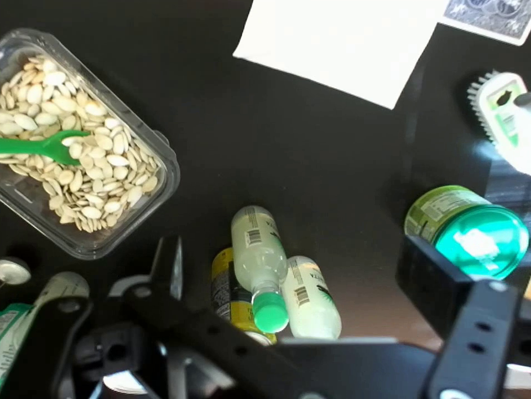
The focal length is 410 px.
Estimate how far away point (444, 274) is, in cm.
12.8
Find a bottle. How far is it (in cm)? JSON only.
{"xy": [259, 252], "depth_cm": 34.9}
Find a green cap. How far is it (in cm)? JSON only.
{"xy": [269, 302], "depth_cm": 29.6}
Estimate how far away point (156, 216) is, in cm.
44.5
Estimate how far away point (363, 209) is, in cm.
44.1
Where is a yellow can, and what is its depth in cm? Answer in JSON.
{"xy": [232, 298], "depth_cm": 37.0}
